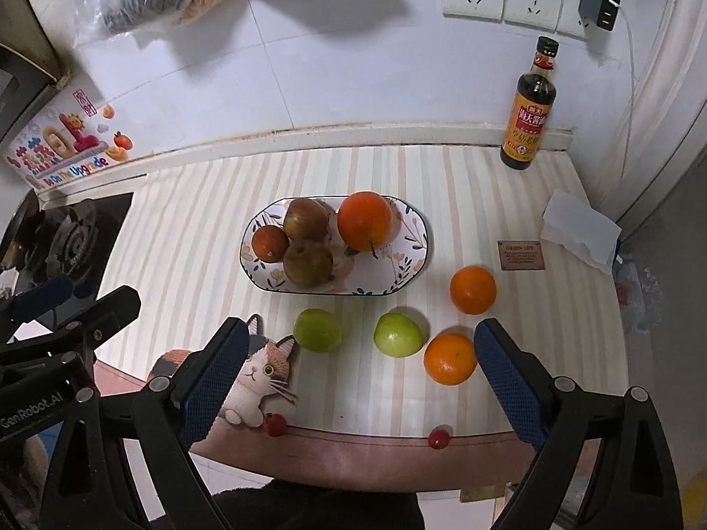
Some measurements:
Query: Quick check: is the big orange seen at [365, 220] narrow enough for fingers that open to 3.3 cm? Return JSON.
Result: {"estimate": false}
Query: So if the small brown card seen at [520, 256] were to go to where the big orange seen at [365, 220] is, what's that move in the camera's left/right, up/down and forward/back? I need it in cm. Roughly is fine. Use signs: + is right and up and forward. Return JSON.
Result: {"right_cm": -23, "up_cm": 5, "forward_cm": -3}
